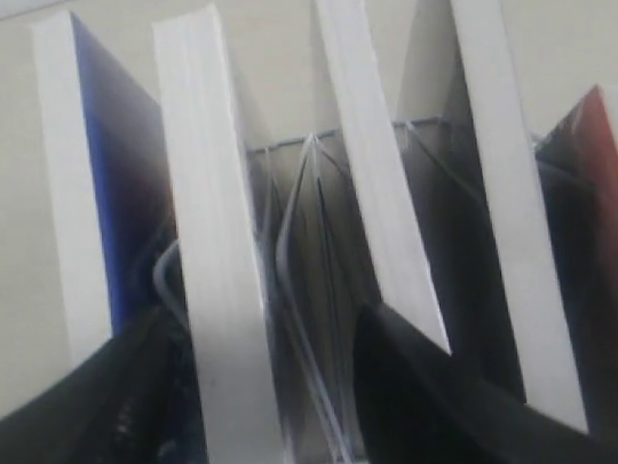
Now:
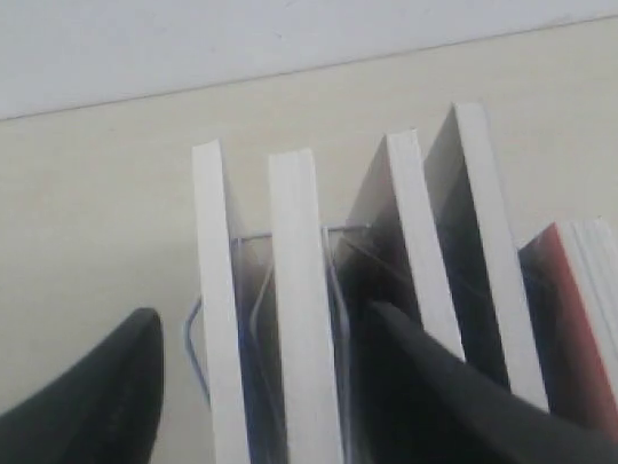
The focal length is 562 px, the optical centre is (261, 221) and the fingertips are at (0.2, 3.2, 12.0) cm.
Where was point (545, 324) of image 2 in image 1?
[578, 243]
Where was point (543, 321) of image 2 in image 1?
[572, 237]
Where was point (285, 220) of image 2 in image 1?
[180, 122]
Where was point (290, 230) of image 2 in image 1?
[190, 138]
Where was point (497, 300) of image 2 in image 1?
[496, 221]
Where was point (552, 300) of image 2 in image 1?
[590, 206]
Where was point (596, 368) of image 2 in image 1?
out of view
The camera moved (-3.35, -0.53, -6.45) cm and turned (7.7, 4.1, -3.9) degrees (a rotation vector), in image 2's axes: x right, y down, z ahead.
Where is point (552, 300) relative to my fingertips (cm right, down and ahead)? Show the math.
Same point in image 1: (590, 206)
Lens distortion: too large to triangulate
Depth by eye: about 19.9 cm
Right of the camera = (x - centre x) * depth / focal length = (552 - 261) * 19.9 / 562 = 10.3 cm
Down from the camera = (y - centre y) * depth / focal length = (300 - 221) * 19.9 / 562 = 2.8 cm
Offset = (right, down, depth) - fingertips = (10.3, 2.8, 19.9) - (0.2, 3.2, 12.0) = (10.1, -0.4, 7.9) cm
Is that point where the fingertips would close? no
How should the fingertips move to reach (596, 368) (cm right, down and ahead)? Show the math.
Same point in image 1: out of view, so can't triangulate
Depth by eye: about 17.7 cm
Right of the camera: about 10.4 cm
Down from the camera: about 4.5 cm
Offset = (right, down, depth) - fingertips = (10.4, 4.5, 17.7) - (0.2, 3.2, 12.0) = (10.2, 1.3, 5.7) cm
Is that point where the fingertips would close? no
